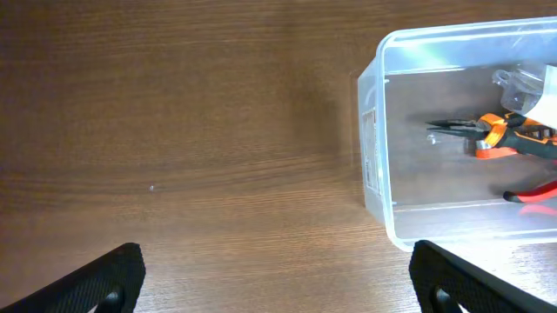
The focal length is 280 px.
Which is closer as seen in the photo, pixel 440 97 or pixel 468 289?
pixel 468 289

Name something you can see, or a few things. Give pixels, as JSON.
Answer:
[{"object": "container", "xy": [370, 156]}]

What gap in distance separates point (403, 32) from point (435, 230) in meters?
0.23

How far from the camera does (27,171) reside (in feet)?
1.06

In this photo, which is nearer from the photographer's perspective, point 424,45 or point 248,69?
point 424,45

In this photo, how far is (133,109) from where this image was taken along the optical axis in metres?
0.32

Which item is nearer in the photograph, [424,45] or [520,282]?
[424,45]

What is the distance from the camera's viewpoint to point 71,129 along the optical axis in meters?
0.32

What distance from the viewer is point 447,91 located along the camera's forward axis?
0.33 m

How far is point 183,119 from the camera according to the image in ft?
1.06

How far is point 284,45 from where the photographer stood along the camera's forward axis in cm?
32.4

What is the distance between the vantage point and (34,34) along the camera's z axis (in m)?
0.32

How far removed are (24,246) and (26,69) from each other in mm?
205

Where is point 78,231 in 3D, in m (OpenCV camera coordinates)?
(-0.234, 0.087, 0.326)

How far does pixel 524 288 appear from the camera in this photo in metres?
0.34

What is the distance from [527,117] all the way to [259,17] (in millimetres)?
319

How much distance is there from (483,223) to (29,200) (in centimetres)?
53.5

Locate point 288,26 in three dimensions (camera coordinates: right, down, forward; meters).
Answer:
(0.010, -0.150, 0.324)
